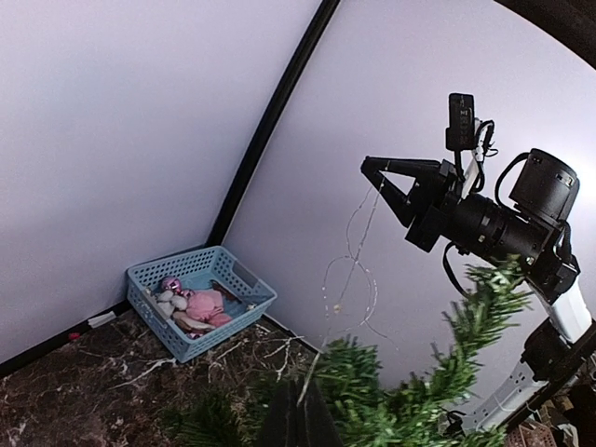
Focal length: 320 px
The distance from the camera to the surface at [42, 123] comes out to 274 mm.
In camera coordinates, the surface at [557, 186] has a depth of 221 mm.
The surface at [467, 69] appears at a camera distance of 557 mm.
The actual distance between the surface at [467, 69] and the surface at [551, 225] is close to 480 mm.
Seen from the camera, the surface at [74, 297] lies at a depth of 469 mm.
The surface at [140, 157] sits 462 mm from the camera.
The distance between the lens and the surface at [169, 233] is 666 mm.
